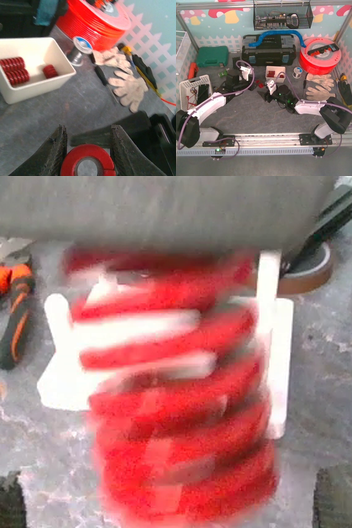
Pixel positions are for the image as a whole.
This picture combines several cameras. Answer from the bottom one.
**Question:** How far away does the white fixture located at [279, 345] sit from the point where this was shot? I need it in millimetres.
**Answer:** About 331 mm

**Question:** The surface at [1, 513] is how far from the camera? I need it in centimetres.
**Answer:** About 8.7 cm

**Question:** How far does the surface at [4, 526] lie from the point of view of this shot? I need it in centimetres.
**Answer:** About 8.8 cm

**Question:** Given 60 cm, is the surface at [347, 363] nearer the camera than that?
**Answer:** Yep

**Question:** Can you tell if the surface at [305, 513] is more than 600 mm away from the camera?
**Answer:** Nope

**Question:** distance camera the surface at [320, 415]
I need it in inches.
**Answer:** About 12.0 in

